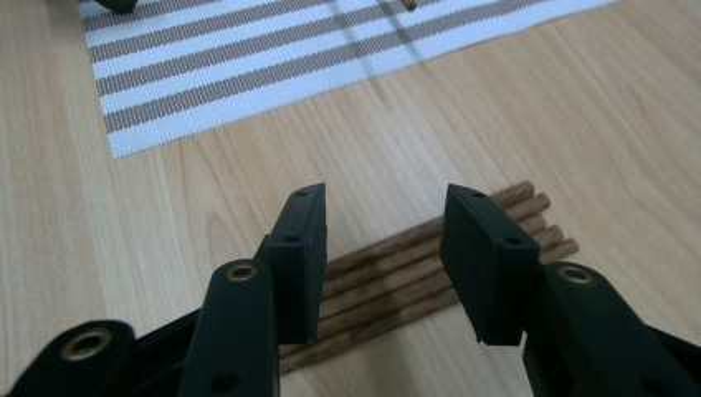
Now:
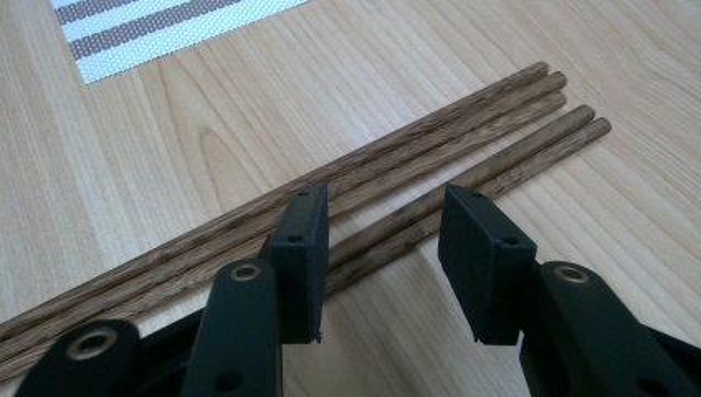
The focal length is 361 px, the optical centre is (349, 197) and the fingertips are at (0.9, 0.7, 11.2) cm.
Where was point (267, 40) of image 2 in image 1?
[279, 130]
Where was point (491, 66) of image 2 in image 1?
[484, 178]
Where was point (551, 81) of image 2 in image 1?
[535, 203]
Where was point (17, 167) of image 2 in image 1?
[46, 236]
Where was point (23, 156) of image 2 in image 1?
[53, 225]
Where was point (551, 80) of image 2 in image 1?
[535, 202]
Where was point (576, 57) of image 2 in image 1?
[565, 175]
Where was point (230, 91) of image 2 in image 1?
[240, 179]
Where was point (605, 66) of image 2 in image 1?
[591, 188]
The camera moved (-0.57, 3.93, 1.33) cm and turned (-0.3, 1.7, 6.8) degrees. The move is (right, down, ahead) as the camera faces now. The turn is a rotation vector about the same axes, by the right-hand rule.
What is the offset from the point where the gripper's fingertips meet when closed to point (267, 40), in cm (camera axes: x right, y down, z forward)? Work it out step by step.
Same point in image 1: (279, 130)
Lens distortion: small
With the camera's turn undone = (279, 130) rotated by (0.3, -1.7, -6.8) degrees = (260, 137)
Parallax in y = 137 - 40 = 97 px
Pixels from centre = 137 - 197 = -60 px
Depth = (focal length × move down - pixels from centre × move ahead) / parallax = (361 × 3.93 - (-60) × 1.33) / 97 = (1418.73 - (-79.8)) / 97 = 1498.53 / 97 = 15.4 cm
Right of the camera = (x - centre x) × depth / focal length = (267 - 349) × 15.4 / 361 = -3.5 cm
Down from the camera = (y - centre y) × depth / focal length = (40 - 197) × 15.4 / 361 = -6.7 cm
From the fingertips = (right, down, depth) - fingertips = (-3.5, -6.7, 15.4) - (0.9, 0.7, 11.2) = (-4.4, -7.4, 4.2) cm
Between the fingers? no
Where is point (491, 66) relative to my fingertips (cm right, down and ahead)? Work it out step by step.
Same point in image 1: (484, 178)
Lens distortion: small
With the camera's turn undone = (484, 178) rotated by (0.3, -1.7, -6.8) degrees = (469, 161)
Parallax in y = 161 - 66 = 95 px
Pixels from centre = 161 - 197 = -36 px
Depth = (focal length × move down - pixels from centre × move ahead) / parallax = (361 × 3.93 - (-36) × 1.33) / 95 = (1418.73 - (-47.88)) / 95 = 1466.61 / 95 = 15.4 cm
Right of the camera = (x - centre x) × depth / focal length = (491 - 349) × 15.4 / 361 = 6.1 cm
Down from the camera = (y - centre y) × depth / focal length = (66 - 197) × 15.4 / 361 = -5.6 cm
From the fingertips = (right, down, depth) - fingertips = (6.1, -5.6, 15.4) - (0.9, 0.7, 11.2) = (5.2, -6.3, 4.2) cm
Between the fingers? no
